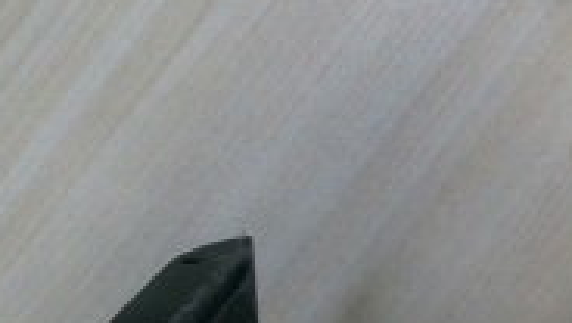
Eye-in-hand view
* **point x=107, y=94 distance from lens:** 15.0 cm
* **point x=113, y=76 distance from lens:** 15.0 cm
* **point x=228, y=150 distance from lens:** 13.9 cm
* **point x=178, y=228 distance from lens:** 13.9 cm
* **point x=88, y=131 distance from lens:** 14.9 cm
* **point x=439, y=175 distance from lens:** 12.5 cm
